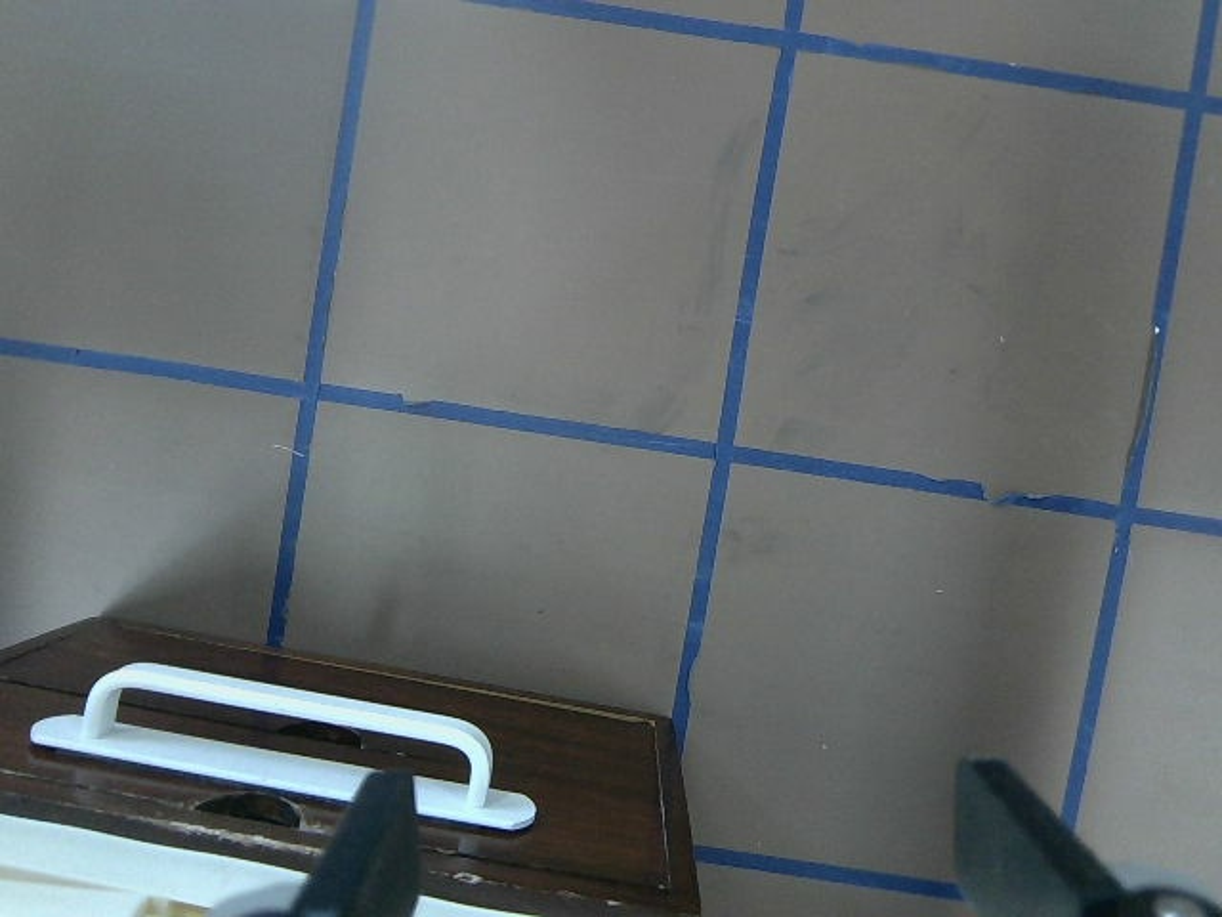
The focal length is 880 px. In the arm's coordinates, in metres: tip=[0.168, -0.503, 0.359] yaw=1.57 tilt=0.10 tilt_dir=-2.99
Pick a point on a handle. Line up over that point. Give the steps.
Handle: at (90, 734)
Going straight down, the gripper lands at: (647, 561)
Error right in the picture ≈ -0.230 m
Error up in the picture ≈ -0.048 m
Picture right, in the arm's axes = (cos(yaw), sin(yaw)) = (cos(1.57), sin(1.57)) = (0.001, 1.000)
Picture up, in the arm's axes = (-sin(yaw), cos(yaw)) = (-1.000, 0.001)
Move = error right · picture right + error up · picture up = -0.230 · (0.001, 1.000) + (-0.048) · (-1.000, 0.001) = (0.048, -0.230) m
Goal = tip + move = (0.168, -0.503) + (0.048, -0.230) = (0.216, -0.733) m
Distance to move = √(0.048² + (-0.230)²) = 0.235 m
Lined up before moving (within 0.02 m)? 0.235 ≥ 0.02, so no
